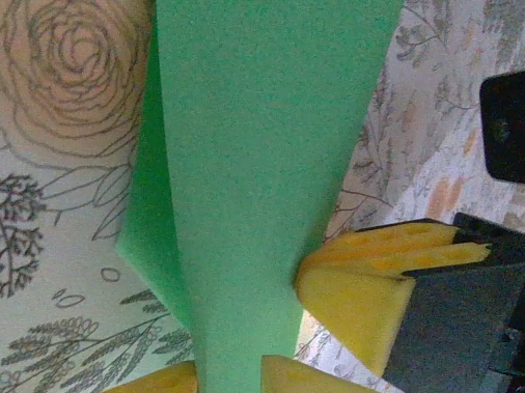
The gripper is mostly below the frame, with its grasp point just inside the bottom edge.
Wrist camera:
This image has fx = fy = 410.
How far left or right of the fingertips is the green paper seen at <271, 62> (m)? 0.010 m to the right to line up with the green paper seen at <271, 62>.
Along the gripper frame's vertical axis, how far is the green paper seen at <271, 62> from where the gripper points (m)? In the end effector's frame, the vertical correction needed to align with the green paper seen at <271, 62> is 0.065 m up.
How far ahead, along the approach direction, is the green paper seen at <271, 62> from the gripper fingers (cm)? Roughly 4.5 cm ahead of the tips.
